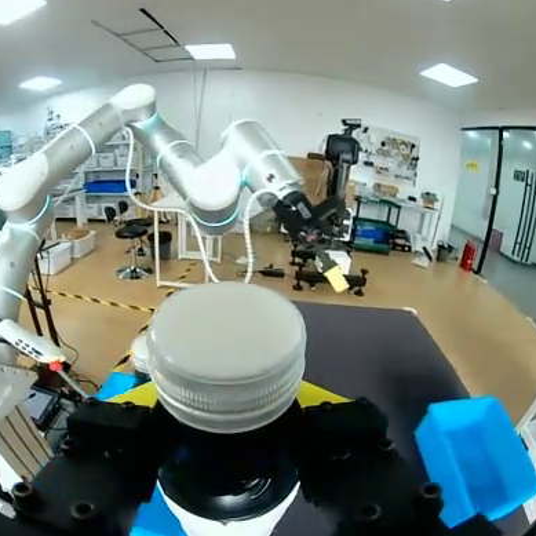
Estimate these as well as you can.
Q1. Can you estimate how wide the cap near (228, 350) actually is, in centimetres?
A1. Roughly 4.4 cm

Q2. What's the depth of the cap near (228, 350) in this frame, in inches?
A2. Roughly 2.9 in

